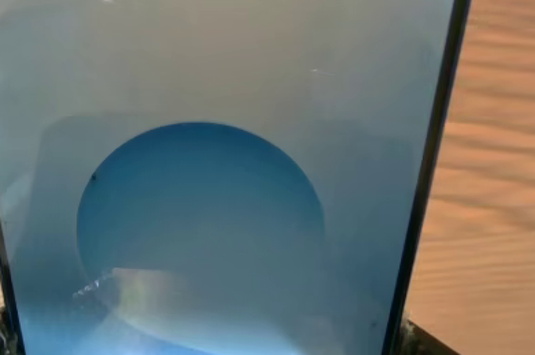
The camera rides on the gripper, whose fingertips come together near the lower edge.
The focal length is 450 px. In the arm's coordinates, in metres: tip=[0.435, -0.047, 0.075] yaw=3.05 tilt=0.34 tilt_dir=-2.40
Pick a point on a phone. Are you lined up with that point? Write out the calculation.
Phone: at (208, 78)
Going straight down, the gripper lands at: (203, 344)
Error right in the image: about -0.002 m
Error up in the image: about 0.055 m
Image right, in the arm's axes = (cos(yaw), sin(yaw)) = (cos(3.05), sin(3.05)) = (-0.996, 0.091)
Image up, in the arm's axes = (-sin(yaw), cos(yaw)) = (-0.091, -0.996)
Move = error right * image right + error up * image up = -0.002 * (-0.996, 0.091) + 0.055 * (-0.091, -0.996) = (-0.003, -0.055) m
Goal = tip + move = (0.435, -0.047) + (-0.003, -0.055) = (0.432, -0.102) m
Distance to move = sqrt((-0.003)^2 + (-0.055)^2) = 0.055 m
Lined up (within 0.02 m)? 0.055 >= 0.02, so no
